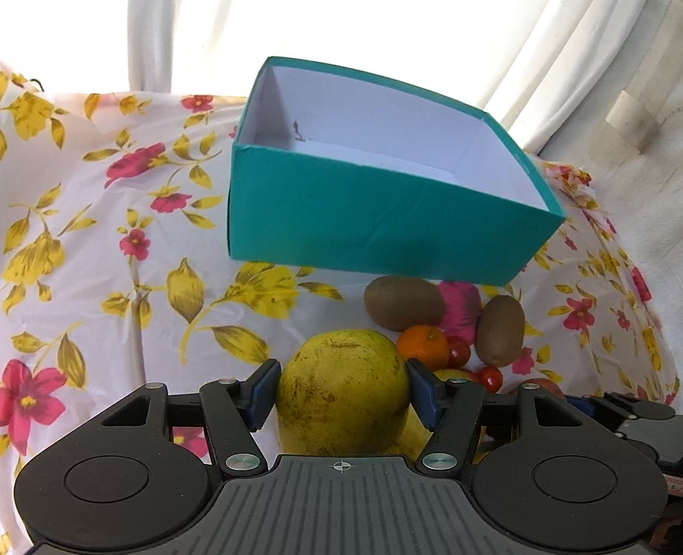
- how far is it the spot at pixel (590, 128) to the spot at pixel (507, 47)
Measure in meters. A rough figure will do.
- roughly 0.29 m
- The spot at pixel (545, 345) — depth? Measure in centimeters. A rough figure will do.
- roughly 30 cm
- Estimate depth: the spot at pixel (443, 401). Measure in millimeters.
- roughly 98 mm
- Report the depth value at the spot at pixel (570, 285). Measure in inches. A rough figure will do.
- roughly 15 in
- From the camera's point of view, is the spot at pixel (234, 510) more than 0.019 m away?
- yes
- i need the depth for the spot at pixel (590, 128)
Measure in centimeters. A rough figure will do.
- roughly 52 cm
